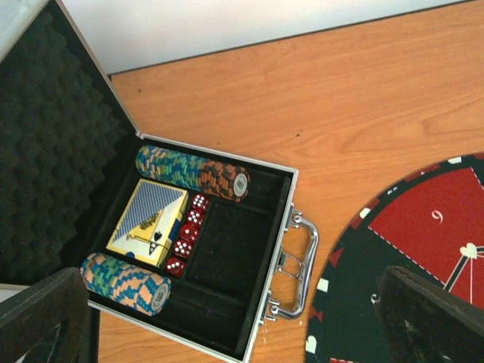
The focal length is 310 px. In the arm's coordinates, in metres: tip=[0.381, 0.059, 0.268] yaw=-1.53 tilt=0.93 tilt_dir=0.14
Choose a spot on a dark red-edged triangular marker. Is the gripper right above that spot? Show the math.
Dark red-edged triangular marker: pixel (334, 258)
Where the gripper would land: (261, 321)
Offset right in the picture ≈ 0.080 m
Offset up in the picture ≈ 0.061 m
Picture right, in the arm's axes = (cos(yaw), sin(yaw)) = (cos(-1.53), sin(-1.53)) = (0.041, -0.999)
Picture up, in the arm's axes = (-sin(yaw), cos(yaw)) = (0.999, 0.041)
Move = offset right × picture right + offset up × picture up = 0.080 × (0.041, -0.999) + 0.061 × (0.999, 0.041) = (0.064, -0.077) m
Target = tip + move = (0.381, 0.059) + (0.064, -0.077) = (0.445, -0.018) m
Length of the move = √(0.064² + (-0.077)²) = 0.100 m
Lined up (within 0.02 m)? 0.100 ≥ 0.02, so no
